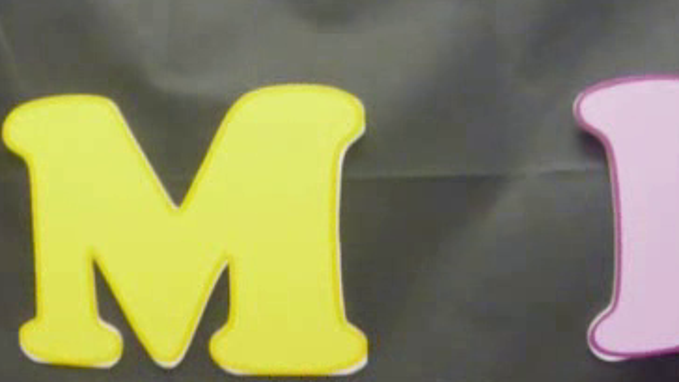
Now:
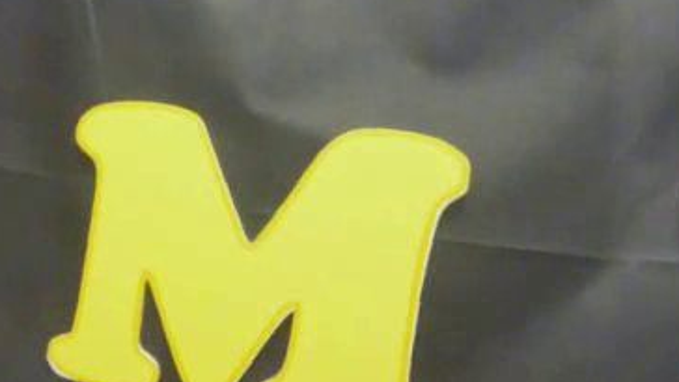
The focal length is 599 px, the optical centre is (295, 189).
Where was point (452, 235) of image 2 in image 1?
[359, 173]
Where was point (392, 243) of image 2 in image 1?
[305, 188]
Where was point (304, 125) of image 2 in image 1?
[209, 94]
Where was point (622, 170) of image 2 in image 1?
[510, 92]
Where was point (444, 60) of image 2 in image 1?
[330, 13]
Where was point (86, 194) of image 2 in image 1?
[23, 190]
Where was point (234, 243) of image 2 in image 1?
[163, 211]
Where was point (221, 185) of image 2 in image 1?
[141, 160]
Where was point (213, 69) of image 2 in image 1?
[118, 55]
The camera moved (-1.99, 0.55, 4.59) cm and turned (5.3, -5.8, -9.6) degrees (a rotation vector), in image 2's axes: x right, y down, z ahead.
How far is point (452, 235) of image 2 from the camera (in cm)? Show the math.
In image 1: (359, 173)
Lens distortion: too large to triangulate
Estimated depth ≈ 47.4 cm
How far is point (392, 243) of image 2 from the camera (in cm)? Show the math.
In image 1: (305, 188)
Lens distortion: too large to triangulate
Estimated depth ≈ 47.9 cm
